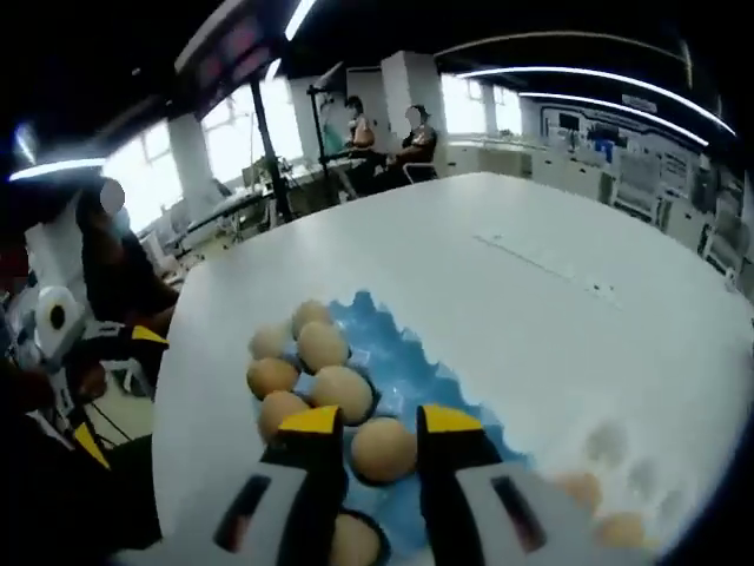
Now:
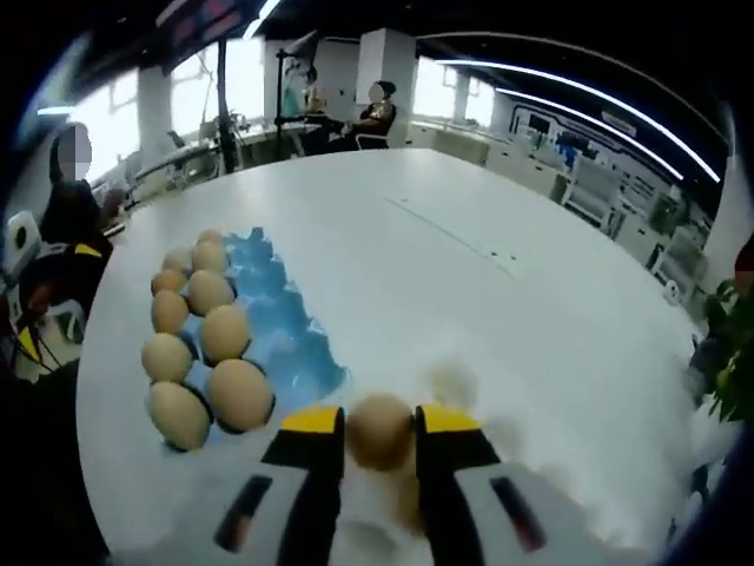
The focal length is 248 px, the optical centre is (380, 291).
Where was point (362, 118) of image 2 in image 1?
[404, 146]
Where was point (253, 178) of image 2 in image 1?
[317, 225]
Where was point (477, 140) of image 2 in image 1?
[516, 152]
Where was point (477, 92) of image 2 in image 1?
[503, 100]
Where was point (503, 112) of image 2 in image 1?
[531, 116]
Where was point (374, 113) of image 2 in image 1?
[415, 140]
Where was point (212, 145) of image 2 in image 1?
[265, 192]
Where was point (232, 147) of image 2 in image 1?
[285, 192]
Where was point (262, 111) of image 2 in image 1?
[301, 151]
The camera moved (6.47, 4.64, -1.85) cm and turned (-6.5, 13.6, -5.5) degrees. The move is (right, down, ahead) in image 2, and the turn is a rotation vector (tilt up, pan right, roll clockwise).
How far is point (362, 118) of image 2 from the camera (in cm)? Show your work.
Same point in image 1: (404, 146)
Lens distortion: too large to triangulate
Depth by eye: about 192.4 cm
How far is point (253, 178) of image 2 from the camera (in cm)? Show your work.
Same point in image 1: (317, 225)
Lens distortion: too large to triangulate
Depth by eye: about 54.5 cm
